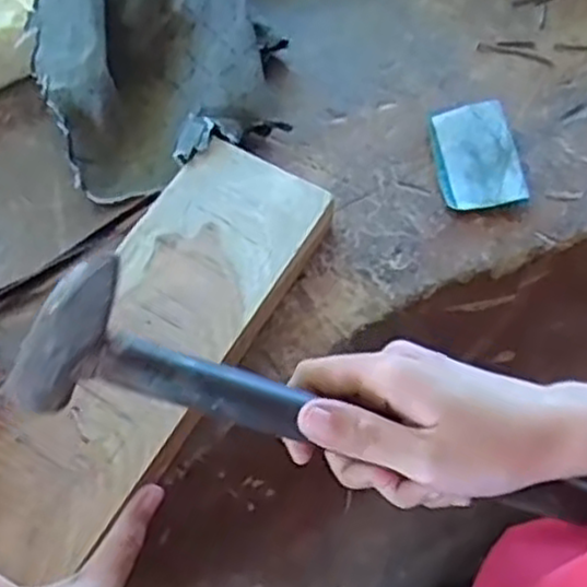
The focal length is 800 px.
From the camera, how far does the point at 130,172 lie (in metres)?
0.464

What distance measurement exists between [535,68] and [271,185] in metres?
0.203

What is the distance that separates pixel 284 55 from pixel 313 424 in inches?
10.96

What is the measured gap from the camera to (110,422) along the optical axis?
1.208 feet

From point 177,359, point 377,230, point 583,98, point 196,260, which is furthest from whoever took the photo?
point 583,98

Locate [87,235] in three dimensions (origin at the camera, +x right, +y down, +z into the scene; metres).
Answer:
(-0.112, -0.032, 0.445)

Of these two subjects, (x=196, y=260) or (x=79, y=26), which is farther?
(x=79, y=26)

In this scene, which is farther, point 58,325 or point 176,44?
point 176,44

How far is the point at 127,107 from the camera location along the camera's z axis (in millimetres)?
480

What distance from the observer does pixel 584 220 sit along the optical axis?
459 millimetres

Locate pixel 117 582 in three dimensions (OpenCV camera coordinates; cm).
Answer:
(-7.3, 12.1, 33.6)

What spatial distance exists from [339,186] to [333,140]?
0.112 feet

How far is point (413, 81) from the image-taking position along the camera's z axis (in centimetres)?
50.7

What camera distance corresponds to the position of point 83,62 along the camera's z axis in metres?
0.452

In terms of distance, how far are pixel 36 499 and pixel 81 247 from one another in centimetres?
14.5

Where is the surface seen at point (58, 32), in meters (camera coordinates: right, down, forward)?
(-0.132, -0.147, 0.461)

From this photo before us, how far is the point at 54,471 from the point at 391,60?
1.052 feet

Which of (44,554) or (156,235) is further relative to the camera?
(156,235)

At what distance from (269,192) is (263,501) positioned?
0.161 metres

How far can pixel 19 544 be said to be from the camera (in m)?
0.341

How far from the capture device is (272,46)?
1.650ft

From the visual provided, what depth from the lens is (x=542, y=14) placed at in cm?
53.3

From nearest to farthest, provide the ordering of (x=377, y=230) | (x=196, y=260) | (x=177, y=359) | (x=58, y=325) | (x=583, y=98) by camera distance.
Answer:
1. (x=58, y=325)
2. (x=177, y=359)
3. (x=196, y=260)
4. (x=377, y=230)
5. (x=583, y=98)
